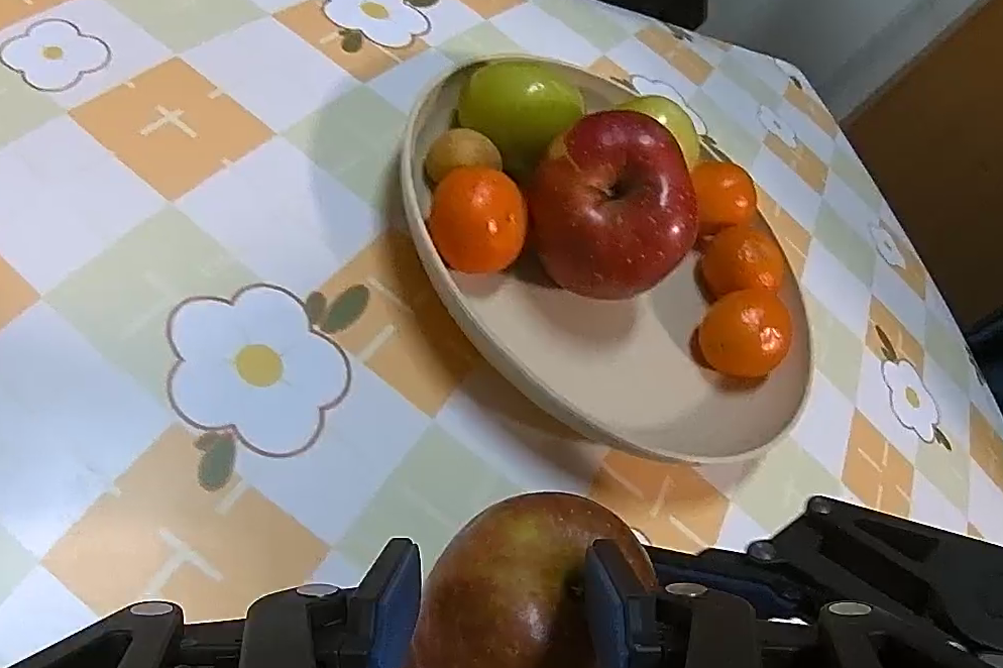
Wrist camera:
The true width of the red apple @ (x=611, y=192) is 0.058 metres.
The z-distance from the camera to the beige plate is 0.278 metres.
